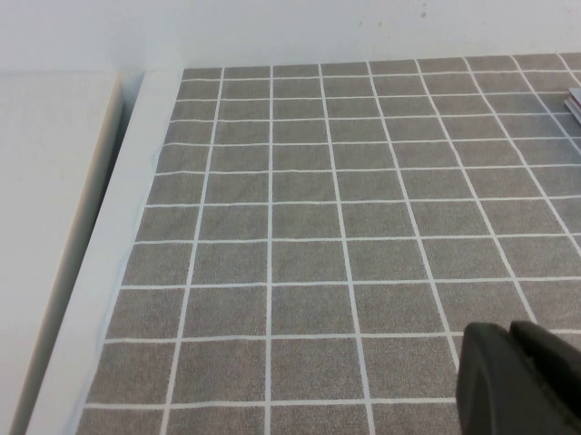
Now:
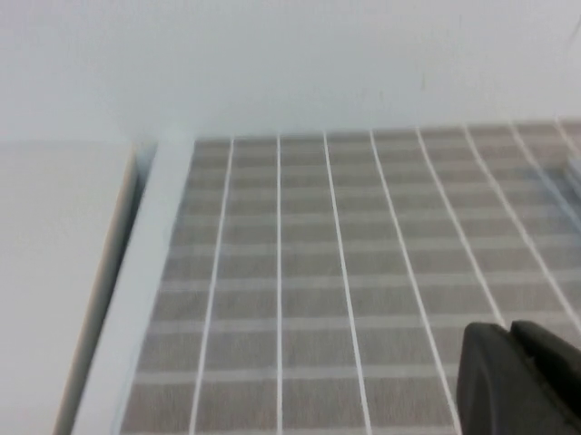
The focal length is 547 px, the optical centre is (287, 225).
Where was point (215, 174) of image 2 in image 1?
[206, 102]
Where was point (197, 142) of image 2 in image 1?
[186, 71]
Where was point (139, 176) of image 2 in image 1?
[125, 105]
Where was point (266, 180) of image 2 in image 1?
[258, 109]
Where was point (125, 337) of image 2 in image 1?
[111, 251]
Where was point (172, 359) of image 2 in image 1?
[159, 272]
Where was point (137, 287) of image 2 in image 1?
[124, 206]
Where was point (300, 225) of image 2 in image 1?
[293, 150]
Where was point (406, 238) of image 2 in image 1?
[401, 163]
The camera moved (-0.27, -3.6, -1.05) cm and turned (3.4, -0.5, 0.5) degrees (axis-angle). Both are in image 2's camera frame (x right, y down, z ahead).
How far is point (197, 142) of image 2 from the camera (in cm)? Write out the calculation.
Match in image 1: (186, 71)
Lens distortion: small
Without the rotation = (186, 71) rotated by (-3.4, 0.5, -0.5) degrees = (191, 107)
Disparity in y = 107 - 142 = -35 px
Pixels from centre = 107 - 225 = -118 px
Depth = (focal length * move down - pixels from centre * move ahead) / disparity = (547 * (-3.6) - (-118) * (-1.05)) / (-35) = (-1969.2 - 123.9) / (-35) = -2093.1 / (-35) = 59.8 cm
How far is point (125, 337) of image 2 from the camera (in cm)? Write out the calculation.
Match in image 1: (111, 251)
Lens distortion: small
Without the rotation = (111, 251) rotated by (-3.4, 0.5, -0.5) degrees = (116, 285)
Disparity in y = 285 - 337 = -52 px
Pixels from centre = 285 - 225 = 60 px
Depth = (focal length * move down - pixels from centre * move ahead) / disparity = (547 * (-3.6) - 60 * (-1.05)) / (-52) = (-1969.2 - (-63)) / (-52) = -1906.2 / (-52) = 36.7 cm
